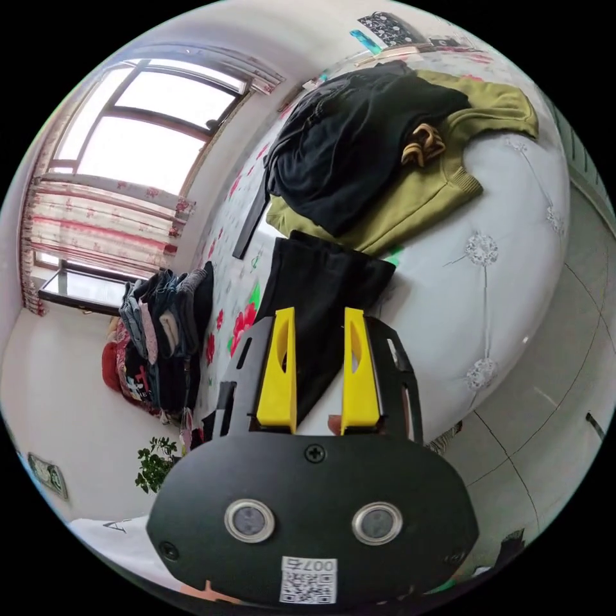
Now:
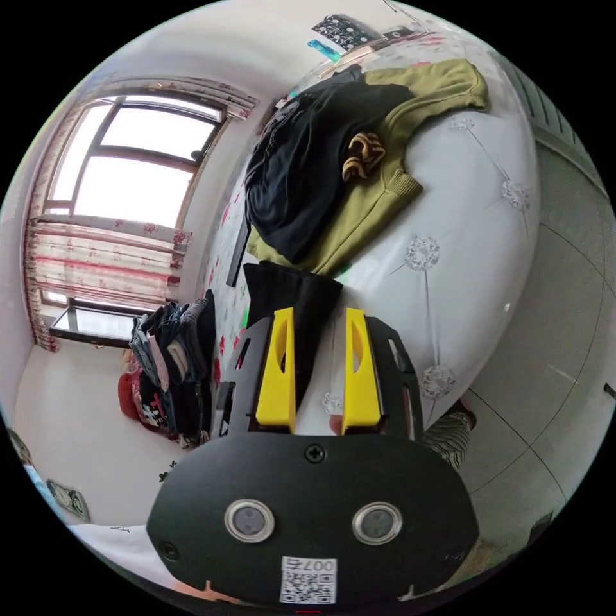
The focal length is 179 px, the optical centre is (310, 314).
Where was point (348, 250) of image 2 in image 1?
[404, 232]
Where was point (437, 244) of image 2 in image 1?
[496, 245]
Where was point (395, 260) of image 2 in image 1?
[454, 252]
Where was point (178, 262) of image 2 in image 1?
[177, 231]
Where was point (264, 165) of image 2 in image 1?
[302, 134]
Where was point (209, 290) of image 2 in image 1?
[209, 262]
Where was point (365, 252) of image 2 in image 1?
[420, 238]
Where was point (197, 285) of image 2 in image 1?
[194, 256]
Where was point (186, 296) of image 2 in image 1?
[181, 266]
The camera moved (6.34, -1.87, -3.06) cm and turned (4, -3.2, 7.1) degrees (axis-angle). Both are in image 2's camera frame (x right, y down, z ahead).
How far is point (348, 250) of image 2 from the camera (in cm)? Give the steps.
In image 1: (404, 232)
Lens distortion: too large to triangulate
Estimated depth ≈ 22.1 cm
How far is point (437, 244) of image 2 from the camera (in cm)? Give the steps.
In image 1: (496, 245)
Lens distortion: too large to triangulate
Estimated depth ≈ 14.0 cm
